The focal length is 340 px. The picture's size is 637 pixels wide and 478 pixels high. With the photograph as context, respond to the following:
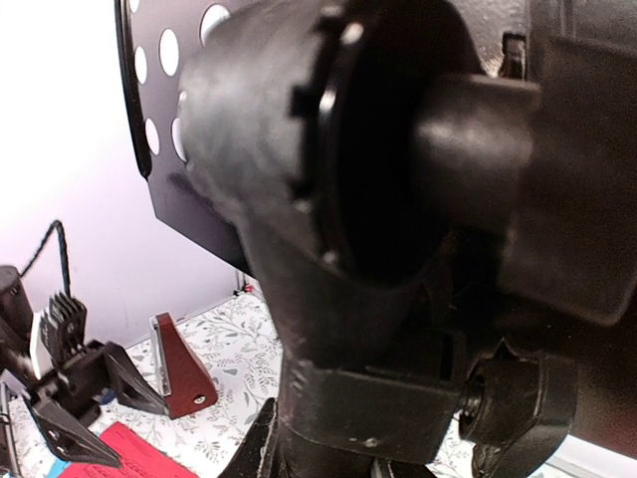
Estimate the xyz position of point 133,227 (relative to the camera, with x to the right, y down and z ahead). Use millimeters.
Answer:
(-427, -21, 699)

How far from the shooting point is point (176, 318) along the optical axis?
852mm

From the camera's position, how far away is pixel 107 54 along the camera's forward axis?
1.720 feet

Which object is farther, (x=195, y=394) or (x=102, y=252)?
(x=102, y=252)

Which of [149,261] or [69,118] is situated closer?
[69,118]

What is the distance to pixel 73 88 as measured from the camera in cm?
49.8

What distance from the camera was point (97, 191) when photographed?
1.998 ft

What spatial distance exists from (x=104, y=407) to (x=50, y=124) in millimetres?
565

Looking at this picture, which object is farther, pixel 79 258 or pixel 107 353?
pixel 79 258

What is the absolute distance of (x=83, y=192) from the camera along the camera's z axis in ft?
1.921

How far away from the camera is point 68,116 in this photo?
1.676 feet

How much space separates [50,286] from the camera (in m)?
0.574

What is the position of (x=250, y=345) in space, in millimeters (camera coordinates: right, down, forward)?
(-158, 245, 735)

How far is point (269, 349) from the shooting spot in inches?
28.50

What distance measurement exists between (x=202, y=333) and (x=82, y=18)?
748mm

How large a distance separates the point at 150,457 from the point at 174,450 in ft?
0.042

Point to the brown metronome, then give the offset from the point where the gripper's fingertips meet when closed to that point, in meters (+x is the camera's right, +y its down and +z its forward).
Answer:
[180, 369], offset (-0.238, 0.174, 0.421)

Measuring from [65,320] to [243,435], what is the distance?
437 mm
